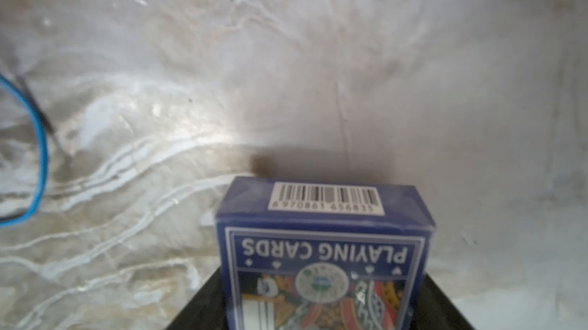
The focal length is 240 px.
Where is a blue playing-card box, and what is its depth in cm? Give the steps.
Pixel: (325, 247)
Edges: (221, 264), (424, 264)
Apparent span = 424 - 221 = 203 px
Physical span ≈ 5.6 cm
Depth = focal length × physical span / apparent span = 240 × 5.6 / 203 = 6.6 cm
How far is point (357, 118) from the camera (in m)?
0.081
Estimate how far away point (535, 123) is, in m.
0.083
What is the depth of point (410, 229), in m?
0.063
